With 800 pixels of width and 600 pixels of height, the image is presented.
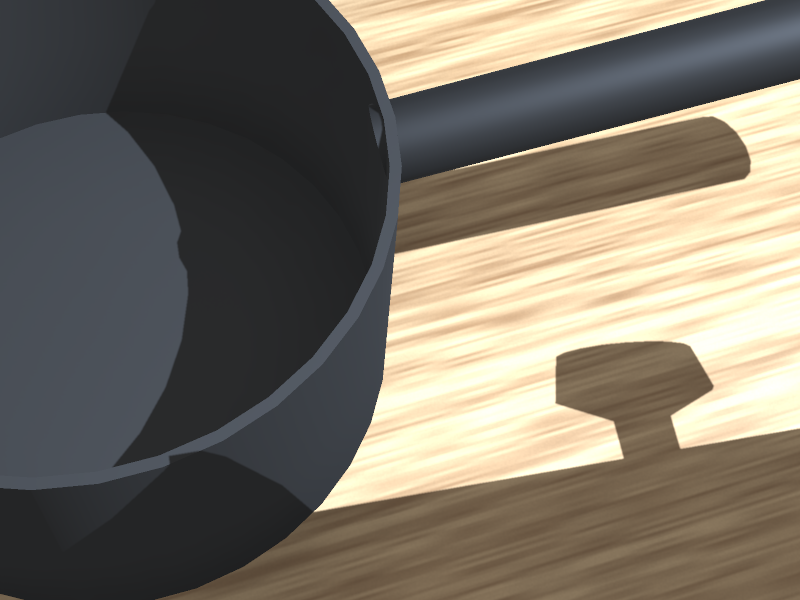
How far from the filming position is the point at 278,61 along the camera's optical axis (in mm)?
476

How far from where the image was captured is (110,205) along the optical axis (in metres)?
0.511

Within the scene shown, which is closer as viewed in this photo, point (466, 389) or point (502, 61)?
point (466, 389)

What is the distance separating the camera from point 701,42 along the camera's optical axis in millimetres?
414

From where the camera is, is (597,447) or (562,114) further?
(597,447)

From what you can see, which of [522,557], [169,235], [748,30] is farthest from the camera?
[169,235]

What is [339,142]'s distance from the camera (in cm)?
47.6

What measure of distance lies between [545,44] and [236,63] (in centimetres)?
11.4

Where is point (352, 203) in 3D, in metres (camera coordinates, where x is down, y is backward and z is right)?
(-0.029, -0.490, -0.014)

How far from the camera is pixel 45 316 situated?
492 mm

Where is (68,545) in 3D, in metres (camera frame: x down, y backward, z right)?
(0.060, -0.406, -0.082)

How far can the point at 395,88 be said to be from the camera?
1.767 feet

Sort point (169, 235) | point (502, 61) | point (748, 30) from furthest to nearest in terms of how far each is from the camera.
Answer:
point (502, 61), point (169, 235), point (748, 30)

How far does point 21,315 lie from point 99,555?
0.341 feet

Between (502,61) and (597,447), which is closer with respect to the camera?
(597,447)

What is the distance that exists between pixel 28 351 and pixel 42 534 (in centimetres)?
10.0

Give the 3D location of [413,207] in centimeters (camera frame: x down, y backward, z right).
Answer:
(-2.9, -51.7, 0.4)

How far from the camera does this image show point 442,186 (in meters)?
0.521

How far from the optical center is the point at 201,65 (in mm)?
500

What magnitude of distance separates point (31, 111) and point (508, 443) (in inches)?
7.17

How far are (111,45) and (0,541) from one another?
6.48 inches

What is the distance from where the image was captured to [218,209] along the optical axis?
511mm

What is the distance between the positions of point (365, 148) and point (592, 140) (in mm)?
105
